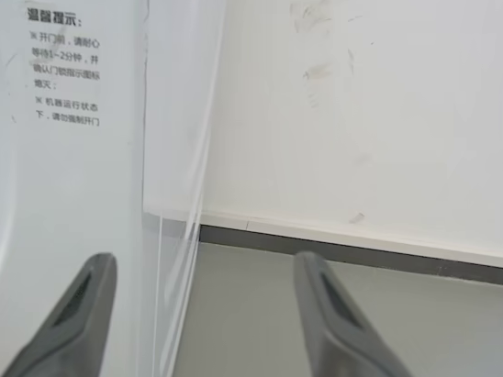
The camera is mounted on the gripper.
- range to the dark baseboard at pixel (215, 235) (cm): 97
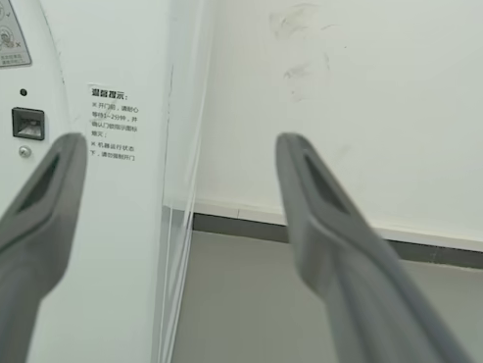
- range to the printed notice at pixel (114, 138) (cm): 31
